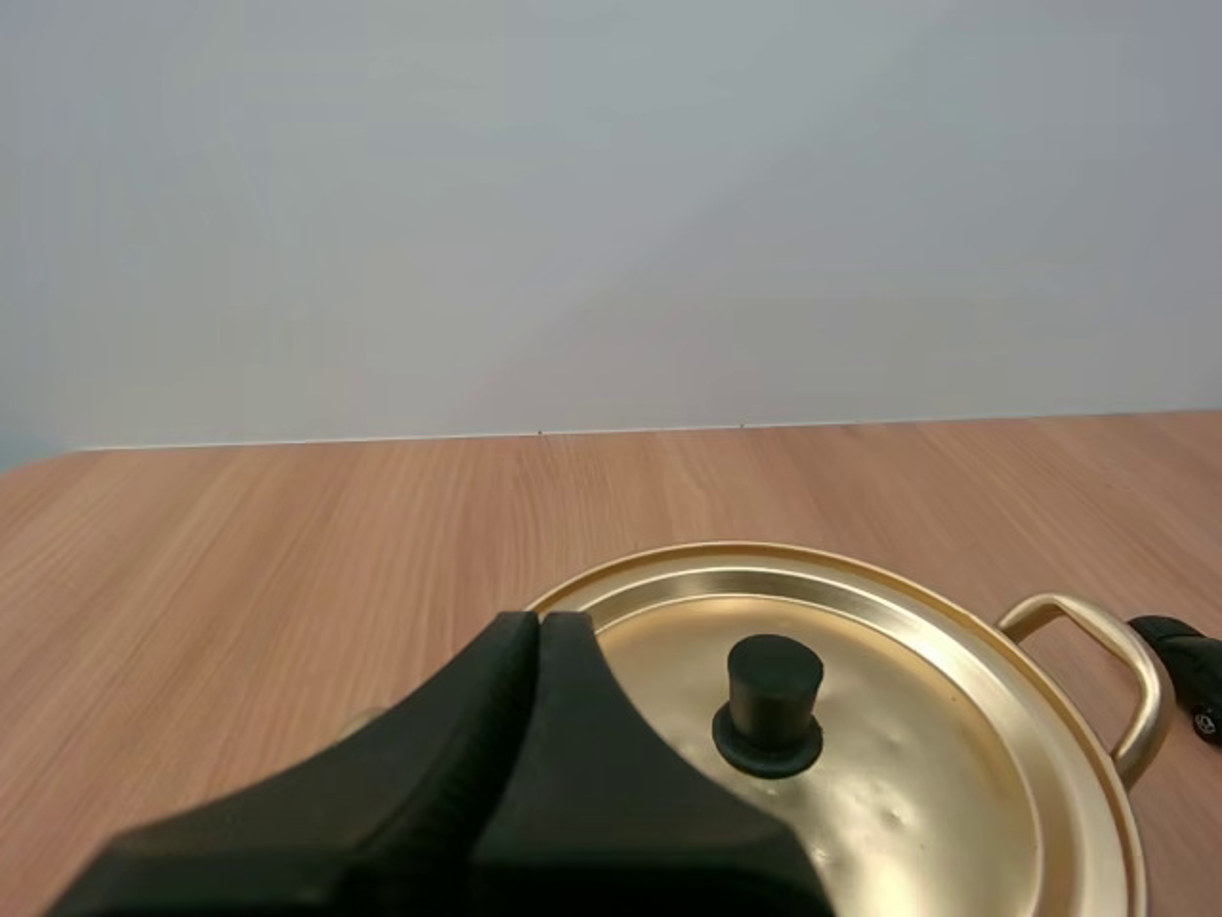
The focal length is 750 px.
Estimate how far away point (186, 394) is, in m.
0.469
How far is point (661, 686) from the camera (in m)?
0.216
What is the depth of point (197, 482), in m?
0.449
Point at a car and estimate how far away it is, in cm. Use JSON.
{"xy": [1190, 654], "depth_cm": 29.1}
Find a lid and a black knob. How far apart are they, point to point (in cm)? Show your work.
Lid: pixel (957, 793), depth ≈ 18.0 cm
Black knob: pixel (766, 730), depth ≈ 17.5 cm
Gap in the image plane ≈ 5.1 cm
Depth gap = 18.0 - 17.5 = 0.5 cm
Distance = √(gap in the image plane² + depth gap²) = √(5.1² + 0.5²) = 5.1 cm
